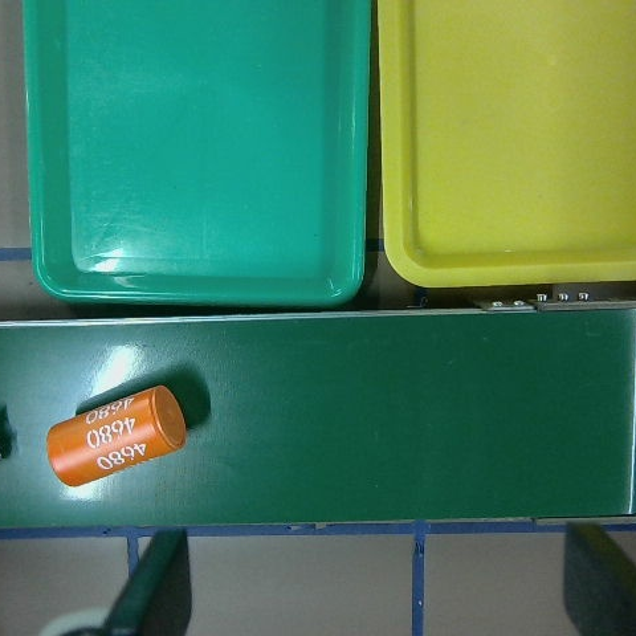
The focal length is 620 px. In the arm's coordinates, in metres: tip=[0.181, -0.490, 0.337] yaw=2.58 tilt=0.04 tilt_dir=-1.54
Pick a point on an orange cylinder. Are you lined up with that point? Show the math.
Orange cylinder: at (141, 427)
Spot straight below the gripper: (355, 371)
Error right in the picture ≈ -0.143 m
Error up in the picture ≈ -0.031 m
Picture right, in the arm's axes = (cos(yaw), sin(yaw)) = (cos(2.58), sin(2.58)) = (-0.846, 0.533)
Picture up, in the arm's axes = (-sin(yaw), cos(yaw)) = (-0.533, -0.846)
Move = error right × picture right + error up × picture up = -0.143 × (-0.846, 0.533) + (-0.031) × (-0.533, -0.846) = (0.138, -0.050) m
Goal = tip + move = (0.181, -0.490) + (0.138, -0.050) = (0.319, -0.540) m
Length of the move = √(0.138² + (-0.050)²) = 0.147 m
Lined up (within 0.02 m)? 0.147 ≥ 0.02, so no
